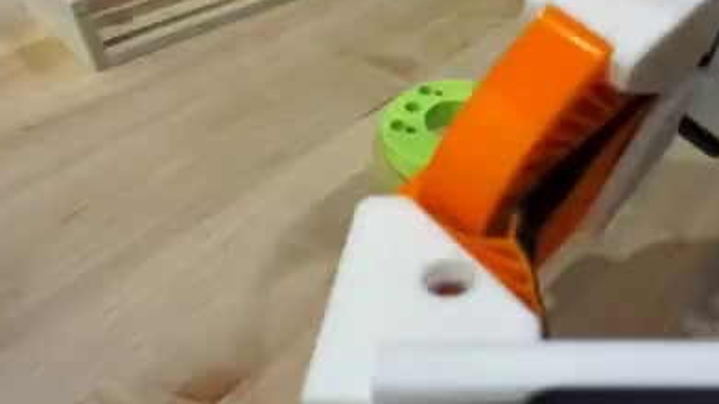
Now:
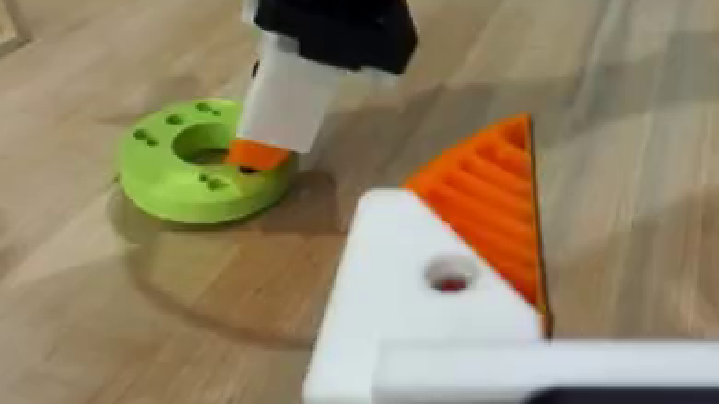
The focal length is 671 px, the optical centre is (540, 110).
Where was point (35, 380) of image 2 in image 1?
[297, 253]
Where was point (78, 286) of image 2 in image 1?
[335, 189]
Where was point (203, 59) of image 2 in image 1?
[452, 24]
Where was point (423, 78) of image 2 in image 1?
hidden
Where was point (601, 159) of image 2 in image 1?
out of view
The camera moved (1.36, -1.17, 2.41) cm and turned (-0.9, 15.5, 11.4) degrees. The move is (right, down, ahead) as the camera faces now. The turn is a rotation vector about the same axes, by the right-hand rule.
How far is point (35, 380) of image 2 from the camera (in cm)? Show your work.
Same point in image 1: (297, 253)
Lens distortion: small
Without the rotation = (297, 253) rotated by (0.9, -15.5, -11.4) degrees = (106, 333)
Disparity in x = 106 - 35 = 71 px
Pixels from centre = 106 - 540 = -434 px
Depth = (focal length * move right - pixels from centre * move ahead) / disparity = (671 * 1.36 - (-434) * 2.41) / 71 = (912.56 - (-1045.94)) / 71 = 1958.5 / 71 = 27.6 cm
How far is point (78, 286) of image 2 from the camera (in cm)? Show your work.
Same point in image 1: (335, 189)
Lens distortion: small
Without the rotation = (335, 189) rotated by (0.9, -15.5, -11.4) degrees = (137, 251)
Disparity in x = 137 - 78 = 59 px
Pixels from centre = 137 - 540 = -403 px
Depth = (focal length * move right - pixels from centre * move ahead) / disparity = (671 * 1.36 - (-403) * 2.41) / 59 = (912.56 - (-971.23)) / 59 = 1883.79 / 59 = 31.9 cm
